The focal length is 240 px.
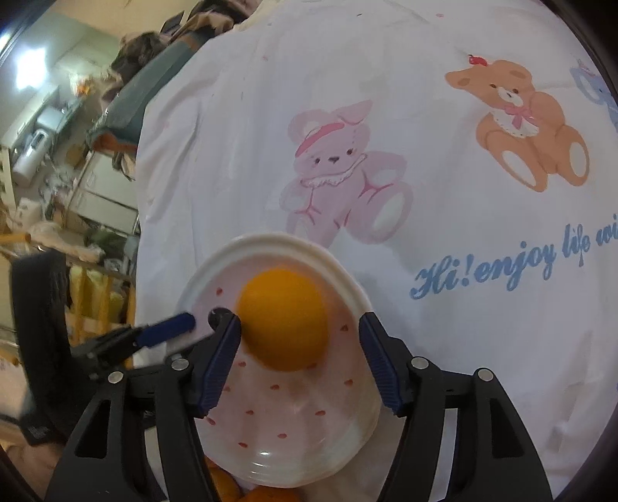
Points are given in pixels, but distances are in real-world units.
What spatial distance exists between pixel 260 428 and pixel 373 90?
0.308 meters

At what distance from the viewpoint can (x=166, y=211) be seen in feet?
0.994

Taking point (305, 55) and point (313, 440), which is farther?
point (305, 55)

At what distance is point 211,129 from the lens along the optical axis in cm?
31.5

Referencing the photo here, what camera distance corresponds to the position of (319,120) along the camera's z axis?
0.201 meters

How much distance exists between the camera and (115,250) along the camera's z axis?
173.0 centimetres

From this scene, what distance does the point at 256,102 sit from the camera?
10.01 inches

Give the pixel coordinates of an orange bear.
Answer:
(525, 124)

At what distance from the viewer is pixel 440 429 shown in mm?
41

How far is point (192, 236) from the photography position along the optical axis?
25.4 cm

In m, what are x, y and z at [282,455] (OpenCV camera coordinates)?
(-0.013, 0.149, 0.132)

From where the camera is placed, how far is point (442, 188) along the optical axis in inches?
4.87

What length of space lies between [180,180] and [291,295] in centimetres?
28.6

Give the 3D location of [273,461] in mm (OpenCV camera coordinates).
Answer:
(-20, 154, 130)

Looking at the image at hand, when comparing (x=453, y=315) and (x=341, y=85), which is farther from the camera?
(x=341, y=85)

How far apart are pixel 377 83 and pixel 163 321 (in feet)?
0.962

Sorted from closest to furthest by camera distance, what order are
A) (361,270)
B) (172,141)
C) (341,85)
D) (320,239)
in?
(361,270) < (320,239) < (341,85) < (172,141)

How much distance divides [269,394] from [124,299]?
1.906 m
